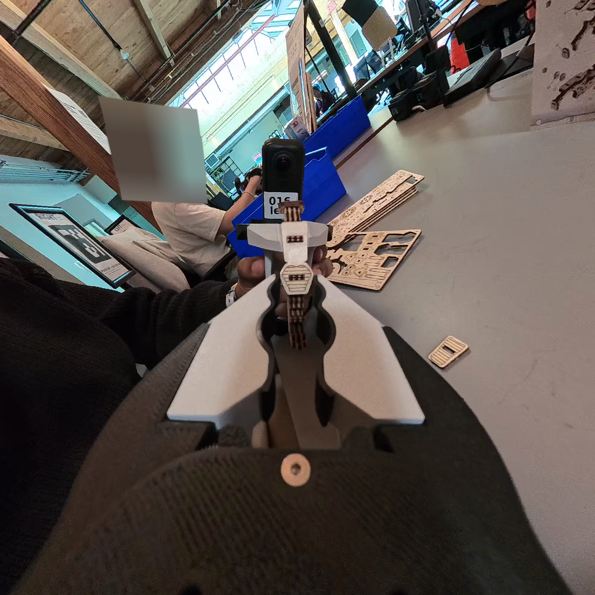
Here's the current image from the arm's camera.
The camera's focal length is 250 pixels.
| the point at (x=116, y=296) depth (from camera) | 355 millimetres |
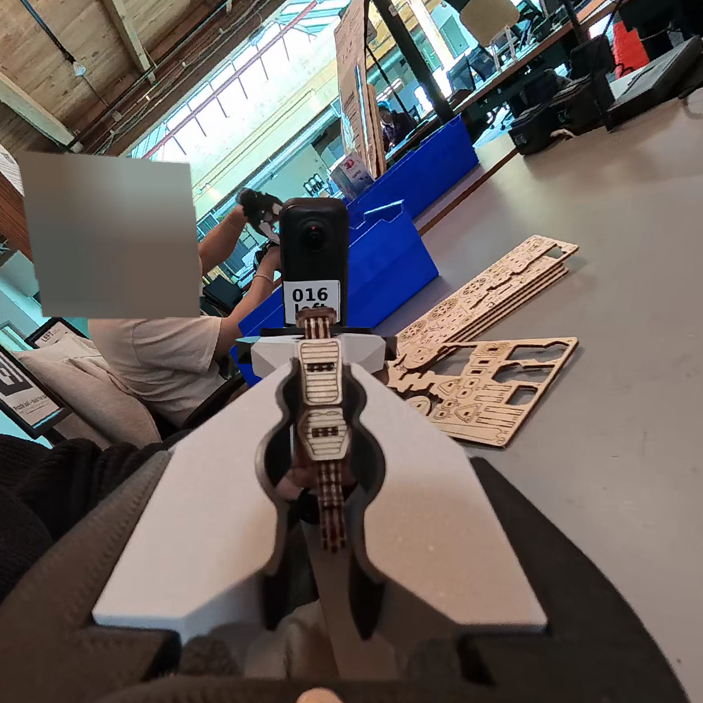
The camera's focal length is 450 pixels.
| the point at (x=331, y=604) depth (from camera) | 240 millimetres |
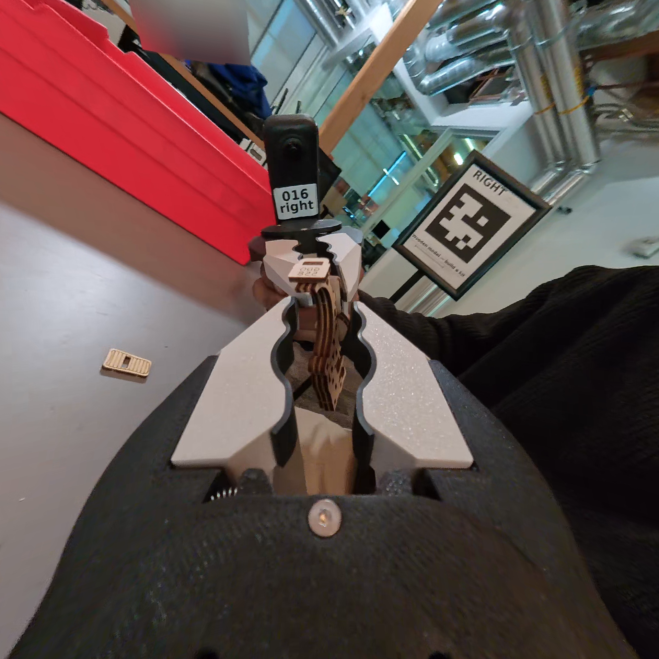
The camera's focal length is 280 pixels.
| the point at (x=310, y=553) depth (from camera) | 46 millimetres |
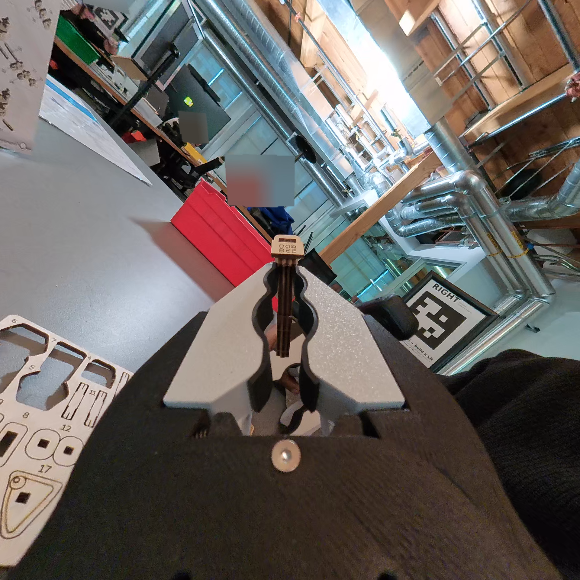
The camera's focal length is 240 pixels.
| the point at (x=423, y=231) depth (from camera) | 3676 millimetres |
